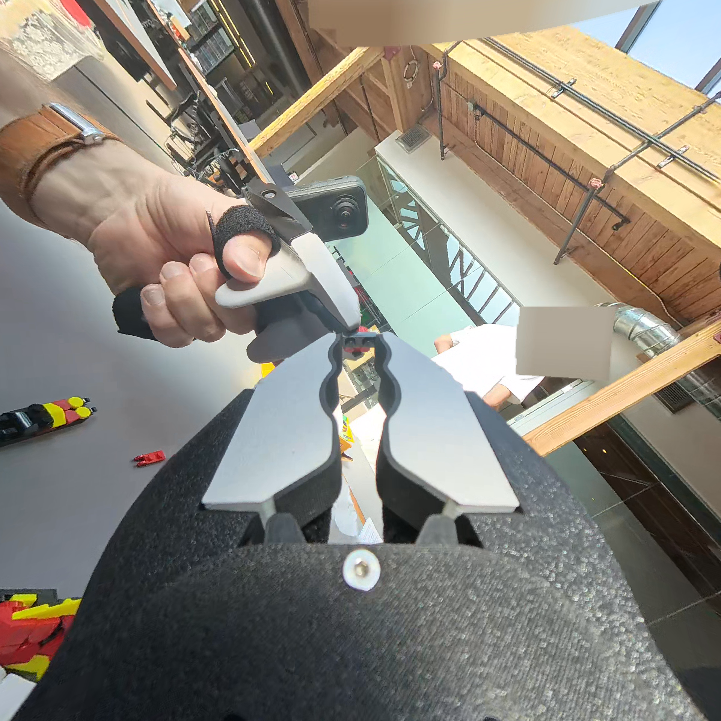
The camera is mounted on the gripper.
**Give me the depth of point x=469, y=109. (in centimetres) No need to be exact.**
412 cm.

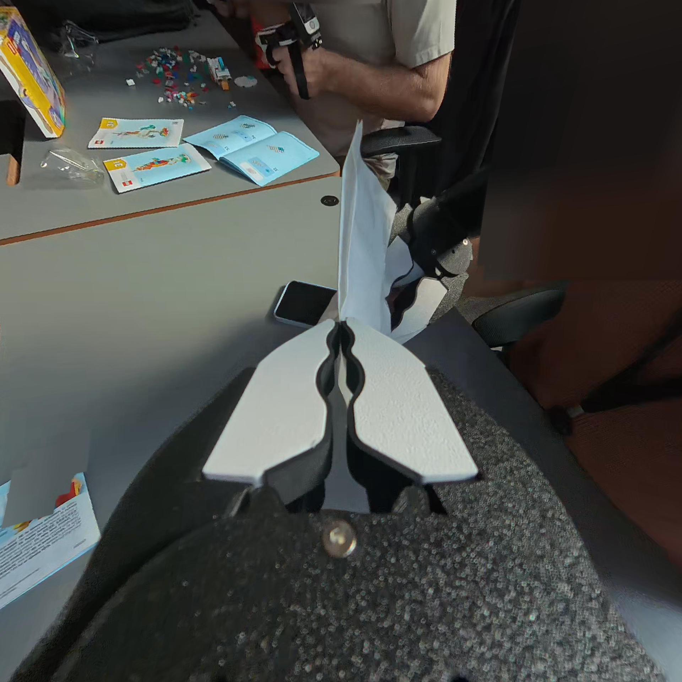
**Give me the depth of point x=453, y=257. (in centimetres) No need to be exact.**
26 cm.

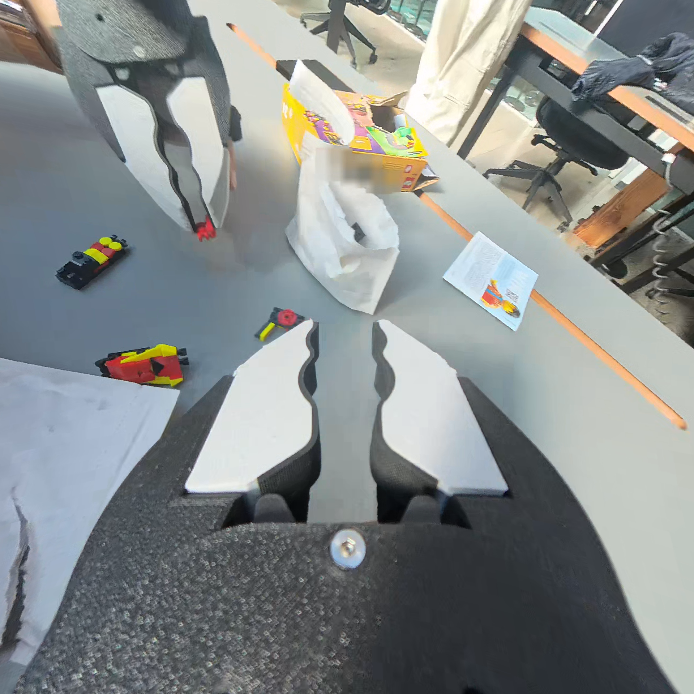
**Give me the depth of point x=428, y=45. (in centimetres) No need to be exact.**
116 cm.

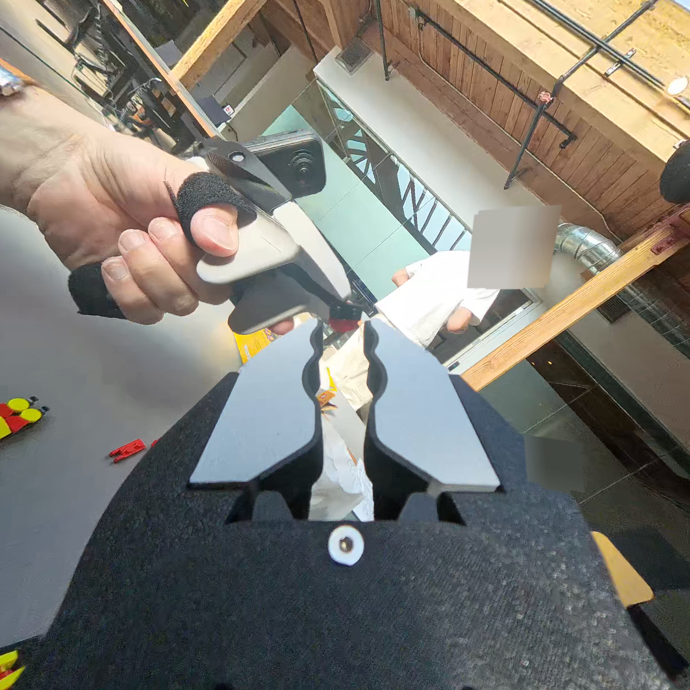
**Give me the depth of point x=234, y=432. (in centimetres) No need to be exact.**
7 cm.

